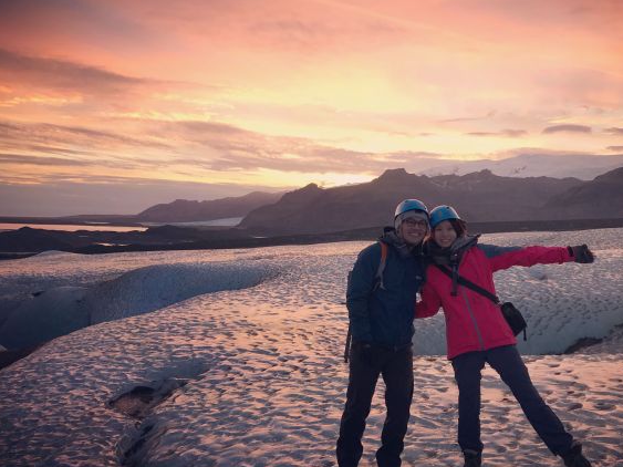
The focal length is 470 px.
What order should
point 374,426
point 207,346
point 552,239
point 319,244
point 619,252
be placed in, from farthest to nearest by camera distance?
point 319,244 > point 552,239 > point 619,252 > point 207,346 > point 374,426

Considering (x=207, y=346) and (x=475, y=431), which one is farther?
(x=207, y=346)

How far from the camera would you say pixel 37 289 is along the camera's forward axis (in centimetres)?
2572

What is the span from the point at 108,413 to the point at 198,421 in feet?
5.64

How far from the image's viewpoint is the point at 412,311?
4.79 m

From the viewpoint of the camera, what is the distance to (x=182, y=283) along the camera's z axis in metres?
23.7

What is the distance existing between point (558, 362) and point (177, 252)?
136 ft

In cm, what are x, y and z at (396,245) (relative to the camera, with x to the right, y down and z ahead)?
(86, 12, 464)

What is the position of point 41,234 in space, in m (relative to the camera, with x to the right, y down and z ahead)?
(-39.03, 0.14, 69.37)

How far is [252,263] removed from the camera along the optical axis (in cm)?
2767

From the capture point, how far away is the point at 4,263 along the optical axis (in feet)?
125

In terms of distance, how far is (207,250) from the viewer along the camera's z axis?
5032 cm

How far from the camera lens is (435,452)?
556 centimetres

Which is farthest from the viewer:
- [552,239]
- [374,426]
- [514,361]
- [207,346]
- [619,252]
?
[552,239]

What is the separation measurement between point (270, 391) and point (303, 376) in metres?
0.92

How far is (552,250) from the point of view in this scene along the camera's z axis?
4805 millimetres

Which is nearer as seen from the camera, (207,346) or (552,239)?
(207,346)

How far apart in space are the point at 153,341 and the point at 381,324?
27.9ft

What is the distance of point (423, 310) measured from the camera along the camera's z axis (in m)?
5.04

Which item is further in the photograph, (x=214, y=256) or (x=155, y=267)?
(x=214, y=256)

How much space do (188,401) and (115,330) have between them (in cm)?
614

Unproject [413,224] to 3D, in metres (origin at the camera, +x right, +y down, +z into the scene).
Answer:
(1.03, -0.09, 4.65)

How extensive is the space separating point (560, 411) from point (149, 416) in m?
6.10
